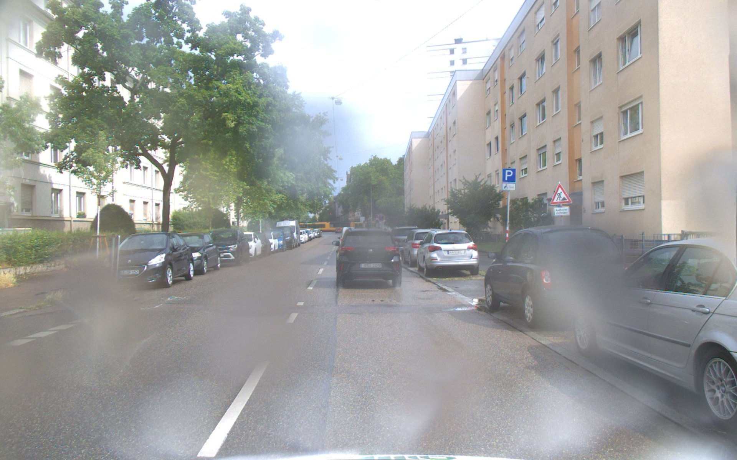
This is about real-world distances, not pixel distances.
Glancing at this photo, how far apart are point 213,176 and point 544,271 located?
121 ft

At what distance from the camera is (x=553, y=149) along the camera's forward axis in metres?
36.0

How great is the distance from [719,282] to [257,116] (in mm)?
24784

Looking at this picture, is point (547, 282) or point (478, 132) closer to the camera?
point (547, 282)

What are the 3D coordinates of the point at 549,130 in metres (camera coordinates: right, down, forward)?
(10.34, -5.38, 36.55)

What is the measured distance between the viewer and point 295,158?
3257 cm

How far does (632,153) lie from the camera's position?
2462 centimetres

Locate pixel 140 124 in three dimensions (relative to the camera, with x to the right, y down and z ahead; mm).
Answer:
(-11190, -4661, 29598)

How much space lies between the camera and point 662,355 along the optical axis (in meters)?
5.63

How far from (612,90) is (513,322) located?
19.7 metres

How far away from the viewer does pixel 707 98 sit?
22082 millimetres

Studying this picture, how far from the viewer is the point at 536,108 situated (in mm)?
39766

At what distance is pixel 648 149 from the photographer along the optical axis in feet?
76.0

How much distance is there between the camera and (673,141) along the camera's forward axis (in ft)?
72.4

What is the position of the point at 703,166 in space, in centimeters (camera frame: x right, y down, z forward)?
(1168, -204, 2205)

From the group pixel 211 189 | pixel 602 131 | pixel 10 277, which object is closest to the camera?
pixel 10 277

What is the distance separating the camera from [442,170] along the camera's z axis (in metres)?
73.5

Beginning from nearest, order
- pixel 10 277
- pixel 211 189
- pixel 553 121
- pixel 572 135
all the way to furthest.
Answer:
pixel 10 277, pixel 572 135, pixel 553 121, pixel 211 189

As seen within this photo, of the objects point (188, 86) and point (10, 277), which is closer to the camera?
point (10, 277)

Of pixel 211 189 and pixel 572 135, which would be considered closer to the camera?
pixel 572 135

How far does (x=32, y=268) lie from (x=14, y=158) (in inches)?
203

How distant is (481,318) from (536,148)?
31.0m

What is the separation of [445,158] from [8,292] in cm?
5833
